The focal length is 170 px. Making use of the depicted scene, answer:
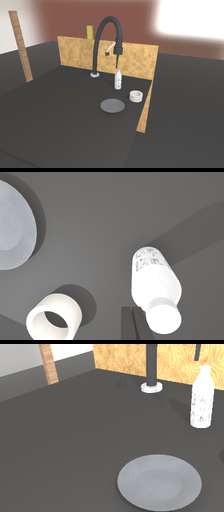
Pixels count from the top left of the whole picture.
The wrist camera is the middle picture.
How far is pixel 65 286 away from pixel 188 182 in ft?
0.99

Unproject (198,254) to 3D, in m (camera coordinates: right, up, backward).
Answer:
(0.157, 0.003, -0.299)

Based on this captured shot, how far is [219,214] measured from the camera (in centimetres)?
27.8

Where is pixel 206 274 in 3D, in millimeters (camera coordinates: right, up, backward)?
(175, -33, -307)

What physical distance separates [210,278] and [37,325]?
1.170 ft

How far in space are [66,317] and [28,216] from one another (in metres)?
0.20

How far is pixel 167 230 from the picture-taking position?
295 millimetres

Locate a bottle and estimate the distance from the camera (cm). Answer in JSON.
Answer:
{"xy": [156, 290], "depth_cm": 16.8}

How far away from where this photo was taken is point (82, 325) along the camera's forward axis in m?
0.37

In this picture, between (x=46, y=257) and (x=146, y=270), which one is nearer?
(x=146, y=270)

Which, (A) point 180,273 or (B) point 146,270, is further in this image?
(A) point 180,273

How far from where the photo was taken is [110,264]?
325mm

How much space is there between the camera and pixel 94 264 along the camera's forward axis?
33.0cm

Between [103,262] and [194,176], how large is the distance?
216 mm

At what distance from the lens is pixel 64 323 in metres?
0.38

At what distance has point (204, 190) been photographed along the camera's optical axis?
27.1 centimetres

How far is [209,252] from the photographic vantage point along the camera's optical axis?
29.6cm

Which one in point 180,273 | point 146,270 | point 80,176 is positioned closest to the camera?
point 146,270
